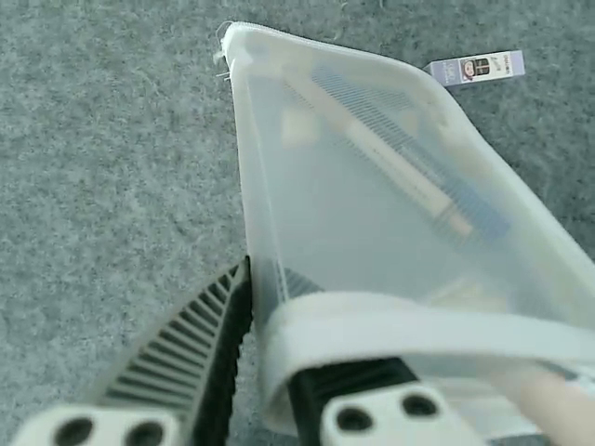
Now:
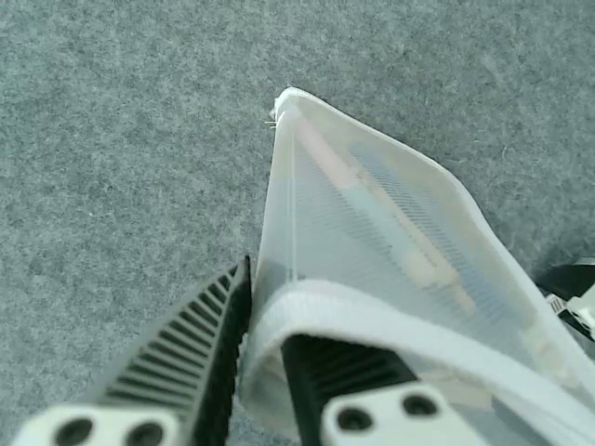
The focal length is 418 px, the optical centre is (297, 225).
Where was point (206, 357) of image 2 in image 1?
on the gripper
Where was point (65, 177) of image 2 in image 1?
out of view
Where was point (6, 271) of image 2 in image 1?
out of view
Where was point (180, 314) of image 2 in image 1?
on the gripper
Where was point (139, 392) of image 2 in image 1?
on the gripper
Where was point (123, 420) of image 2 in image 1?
on the gripper
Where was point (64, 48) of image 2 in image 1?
out of view
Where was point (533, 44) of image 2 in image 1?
out of view
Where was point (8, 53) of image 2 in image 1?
out of view
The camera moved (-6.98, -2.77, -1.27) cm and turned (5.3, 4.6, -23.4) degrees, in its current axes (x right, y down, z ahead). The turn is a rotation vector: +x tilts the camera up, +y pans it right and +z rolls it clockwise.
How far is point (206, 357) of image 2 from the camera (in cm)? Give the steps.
Same point in image 1: it moves with the camera, so can't triangulate
Estimated depth: about 9.2 cm
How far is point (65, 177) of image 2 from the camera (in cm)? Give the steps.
Same point in image 1: out of view, so can't triangulate
Estimated depth: about 24.7 cm
